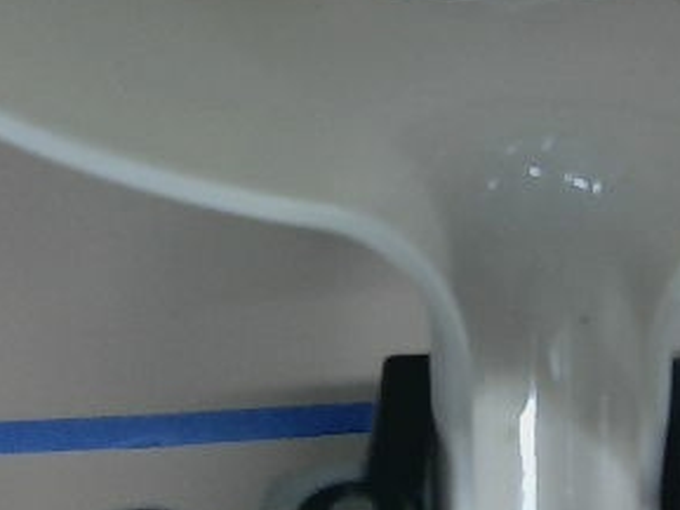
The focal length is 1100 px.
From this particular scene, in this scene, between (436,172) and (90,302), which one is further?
(90,302)

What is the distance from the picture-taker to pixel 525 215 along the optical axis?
14.9cm

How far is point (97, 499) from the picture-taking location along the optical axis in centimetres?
26.7

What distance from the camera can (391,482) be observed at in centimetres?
11.9

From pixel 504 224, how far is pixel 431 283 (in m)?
0.014

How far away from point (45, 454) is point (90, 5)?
13.0 centimetres

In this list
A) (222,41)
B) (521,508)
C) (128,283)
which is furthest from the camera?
(128,283)

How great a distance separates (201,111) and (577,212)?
0.175ft

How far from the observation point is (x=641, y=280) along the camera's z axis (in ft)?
0.461

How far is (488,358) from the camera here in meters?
0.141

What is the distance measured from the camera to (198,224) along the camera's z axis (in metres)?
0.223

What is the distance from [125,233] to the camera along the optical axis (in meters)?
0.223

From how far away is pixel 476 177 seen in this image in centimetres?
15.3

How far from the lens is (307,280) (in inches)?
9.11

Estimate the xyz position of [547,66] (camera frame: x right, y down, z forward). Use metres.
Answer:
(0.032, -0.029, 0.168)

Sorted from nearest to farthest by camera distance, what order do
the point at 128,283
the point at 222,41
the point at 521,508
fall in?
the point at 521,508 < the point at 222,41 < the point at 128,283

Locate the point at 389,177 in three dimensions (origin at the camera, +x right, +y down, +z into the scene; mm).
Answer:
(7, -11, 152)

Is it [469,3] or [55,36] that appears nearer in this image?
[55,36]

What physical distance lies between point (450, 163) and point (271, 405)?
11.2 centimetres

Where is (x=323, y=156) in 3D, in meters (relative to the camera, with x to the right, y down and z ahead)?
(-0.002, -0.014, 0.152)

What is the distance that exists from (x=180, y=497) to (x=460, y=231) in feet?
0.471

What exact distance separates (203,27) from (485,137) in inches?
1.81

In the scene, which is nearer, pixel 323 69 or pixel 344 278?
pixel 323 69
